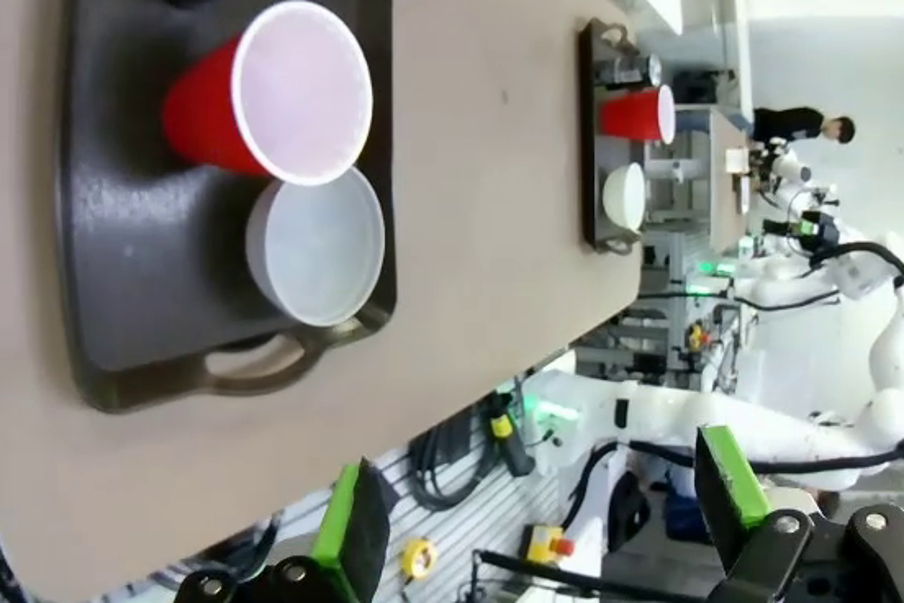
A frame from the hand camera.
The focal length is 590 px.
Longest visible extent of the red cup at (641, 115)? 4.9 in
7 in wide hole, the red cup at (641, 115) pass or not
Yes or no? yes
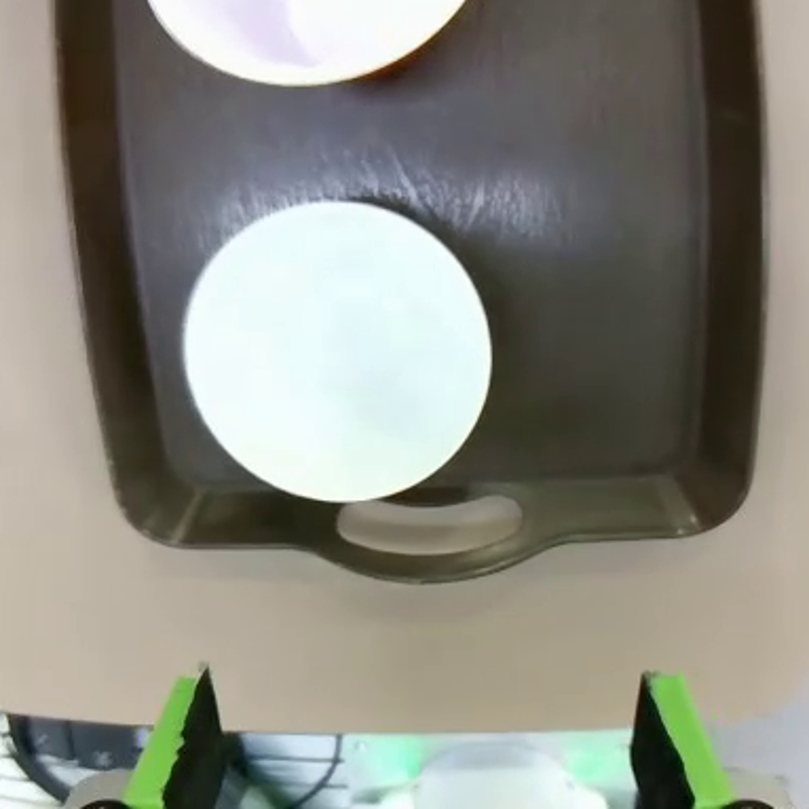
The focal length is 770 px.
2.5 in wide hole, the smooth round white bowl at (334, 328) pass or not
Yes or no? no
